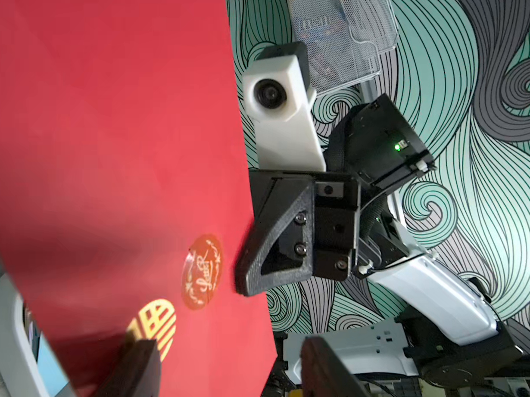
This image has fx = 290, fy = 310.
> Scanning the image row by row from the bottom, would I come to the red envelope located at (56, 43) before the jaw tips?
no
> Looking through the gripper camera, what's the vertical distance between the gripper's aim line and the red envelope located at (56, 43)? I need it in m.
0.085 metres up
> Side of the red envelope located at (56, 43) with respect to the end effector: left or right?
left
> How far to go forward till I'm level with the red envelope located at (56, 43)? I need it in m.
approximately 0.010 metres
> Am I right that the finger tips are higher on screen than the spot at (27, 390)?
yes
